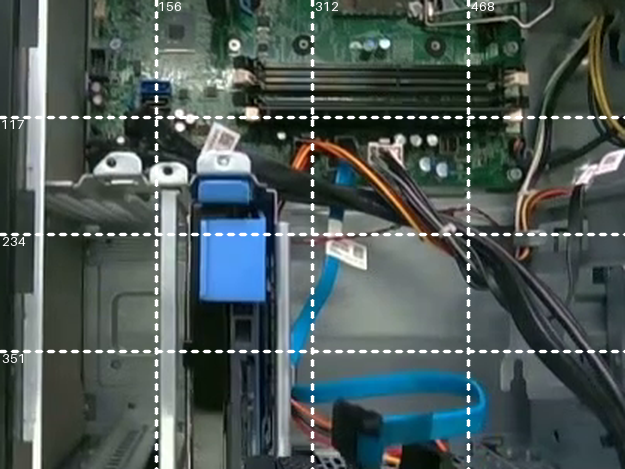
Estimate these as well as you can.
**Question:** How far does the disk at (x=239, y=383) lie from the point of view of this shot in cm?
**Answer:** 19.9 centimeters

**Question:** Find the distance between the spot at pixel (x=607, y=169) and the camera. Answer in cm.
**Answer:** 28.5 centimeters

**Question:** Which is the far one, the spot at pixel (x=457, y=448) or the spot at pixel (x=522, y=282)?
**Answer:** The spot at pixel (x=457, y=448)

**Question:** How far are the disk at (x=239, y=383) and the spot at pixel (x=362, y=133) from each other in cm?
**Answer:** 18.7 centimeters

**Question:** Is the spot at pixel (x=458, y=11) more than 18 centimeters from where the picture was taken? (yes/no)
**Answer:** Yes

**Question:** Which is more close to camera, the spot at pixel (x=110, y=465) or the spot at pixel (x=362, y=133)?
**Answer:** The spot at pixel (x=110, y=465)

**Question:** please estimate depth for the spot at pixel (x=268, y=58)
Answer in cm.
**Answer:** 34.6 centimeters

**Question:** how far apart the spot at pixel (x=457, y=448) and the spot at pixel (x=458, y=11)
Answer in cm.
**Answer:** 24.6 centimeters

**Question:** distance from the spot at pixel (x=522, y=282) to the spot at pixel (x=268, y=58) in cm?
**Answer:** 18.1 centimeters

